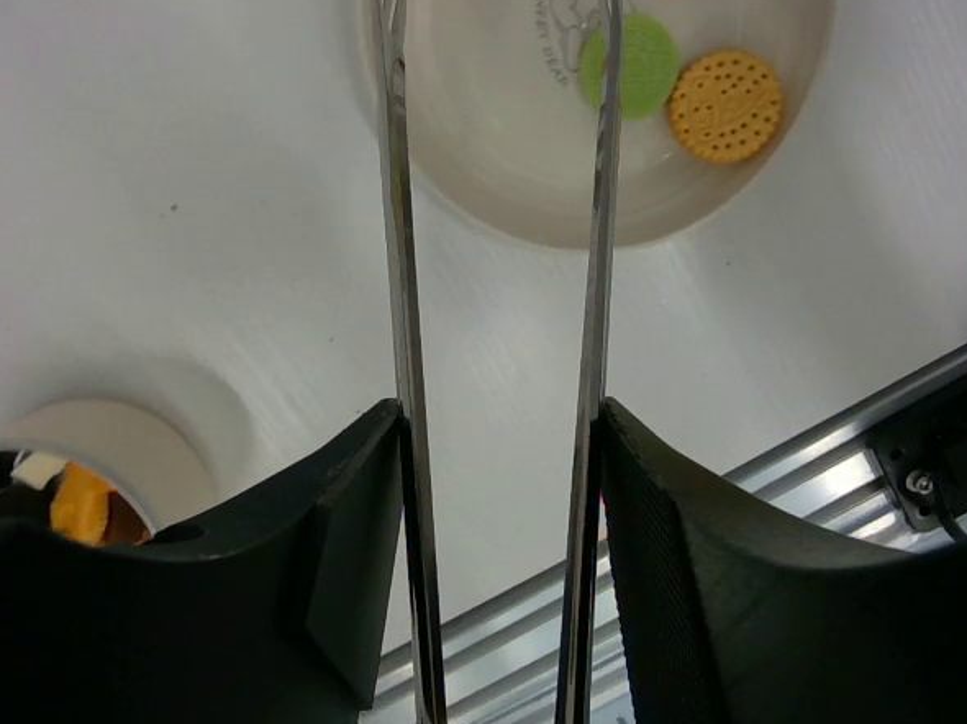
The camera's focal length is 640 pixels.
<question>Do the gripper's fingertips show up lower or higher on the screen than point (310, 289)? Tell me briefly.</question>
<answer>In the photo, the gripper's fingertips appear lower than point (310, 289).</answer>
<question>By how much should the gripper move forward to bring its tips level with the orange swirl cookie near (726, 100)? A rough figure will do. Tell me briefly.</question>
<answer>Close to 18 centimetres.</answer>
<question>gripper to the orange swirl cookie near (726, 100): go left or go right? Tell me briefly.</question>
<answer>Right, that's it.</answer>
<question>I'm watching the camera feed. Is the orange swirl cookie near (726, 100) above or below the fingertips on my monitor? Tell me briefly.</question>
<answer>In the image, the orange swirl cookie near (726, 100) is above the fingertips.</answer>
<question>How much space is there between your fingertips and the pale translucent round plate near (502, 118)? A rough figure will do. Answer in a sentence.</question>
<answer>I estimate 19 centimetres.</answer>
